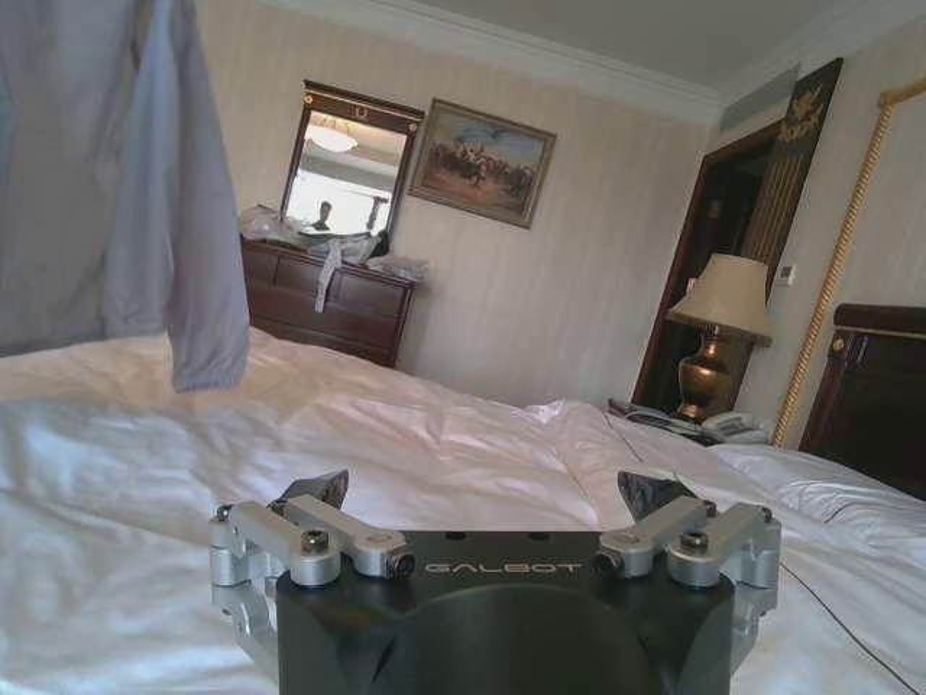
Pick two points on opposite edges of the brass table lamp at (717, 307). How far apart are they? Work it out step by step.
Physical span ≈ 60.5 cm
Edges: (715, 254), (722, 394)
Span in the image = √((722 − 715)² + (394 − 254)²) = 140 px
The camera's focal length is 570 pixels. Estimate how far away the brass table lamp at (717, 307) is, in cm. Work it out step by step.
Depth = focal length × physical span ÷ span in the image = 570 × 60.5 ÷ 140 = 246.3 cm
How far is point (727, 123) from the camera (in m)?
3.42
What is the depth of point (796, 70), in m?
2.78
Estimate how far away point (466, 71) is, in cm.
355.2
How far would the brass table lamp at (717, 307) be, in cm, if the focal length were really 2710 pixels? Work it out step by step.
Depth = focal length × physical span ÷ span in the image = 2710 × 60.5 ÷ 140 = 1171.1 cm
